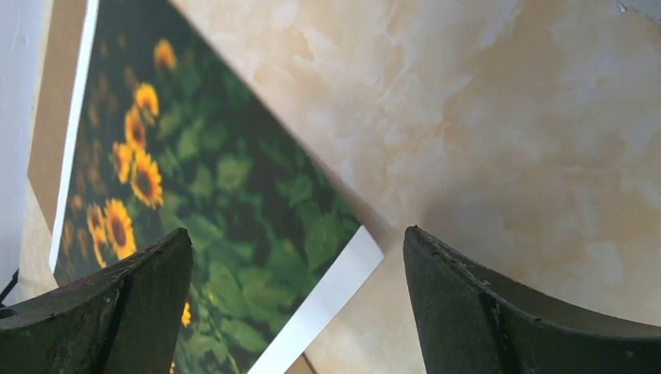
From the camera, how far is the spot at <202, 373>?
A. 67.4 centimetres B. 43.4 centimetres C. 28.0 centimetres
C. 28.0 centimetres

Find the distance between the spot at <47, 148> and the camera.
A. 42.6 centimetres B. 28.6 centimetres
A. 42.6 centimetres

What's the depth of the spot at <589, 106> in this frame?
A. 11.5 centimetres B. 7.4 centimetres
A. 11.5 centimetres

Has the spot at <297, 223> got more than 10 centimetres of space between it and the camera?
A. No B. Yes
B. Yes

